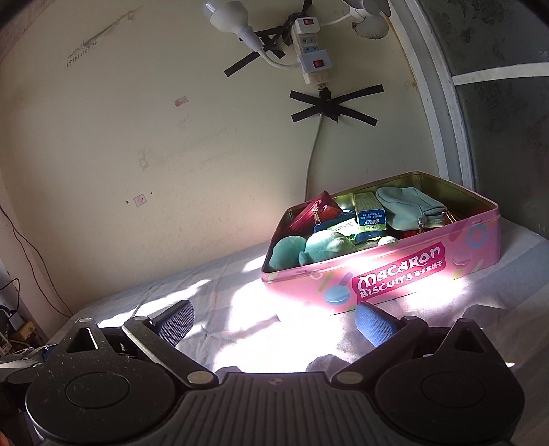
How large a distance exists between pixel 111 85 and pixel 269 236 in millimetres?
581

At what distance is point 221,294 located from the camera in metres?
0.435

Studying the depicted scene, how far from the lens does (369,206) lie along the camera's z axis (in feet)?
1.167

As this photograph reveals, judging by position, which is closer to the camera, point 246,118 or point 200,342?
point 200,342

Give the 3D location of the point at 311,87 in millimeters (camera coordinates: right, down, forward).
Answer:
(74, -342, 489)

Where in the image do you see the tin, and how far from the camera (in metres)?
(394, 270), 0.249 metres

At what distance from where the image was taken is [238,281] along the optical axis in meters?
0.461

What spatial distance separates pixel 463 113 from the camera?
420mm

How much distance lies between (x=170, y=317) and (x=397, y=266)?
22.5cm

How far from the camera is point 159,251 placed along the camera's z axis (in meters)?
0.622

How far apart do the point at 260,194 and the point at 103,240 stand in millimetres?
469

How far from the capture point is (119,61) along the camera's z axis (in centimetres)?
43.0

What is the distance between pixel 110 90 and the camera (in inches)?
18.03

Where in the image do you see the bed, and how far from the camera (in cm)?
(240, 294), 41.1 cm

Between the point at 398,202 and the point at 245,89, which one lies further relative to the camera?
the point at 245,89

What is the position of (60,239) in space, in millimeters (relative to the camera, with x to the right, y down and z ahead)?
(-694, -8, 595)

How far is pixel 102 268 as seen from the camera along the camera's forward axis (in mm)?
636

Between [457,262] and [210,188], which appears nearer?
[457,262]

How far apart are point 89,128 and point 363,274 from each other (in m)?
0.716
